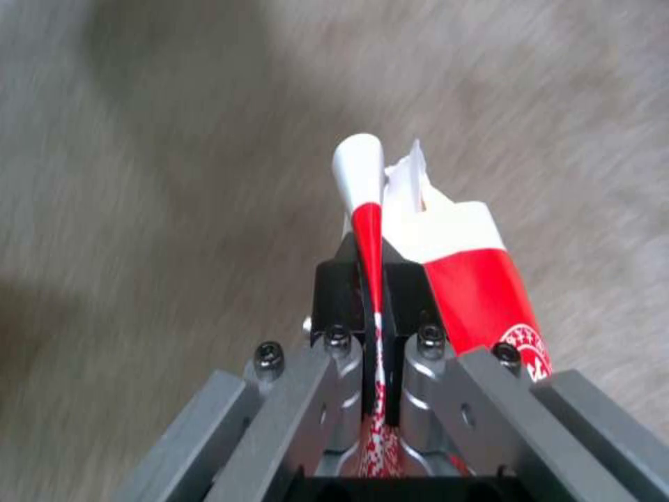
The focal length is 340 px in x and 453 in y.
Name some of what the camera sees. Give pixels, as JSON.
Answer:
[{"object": "flattened red-and-white paper cup", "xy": [453, 265]}]

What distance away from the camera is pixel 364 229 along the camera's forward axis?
0.423 feet
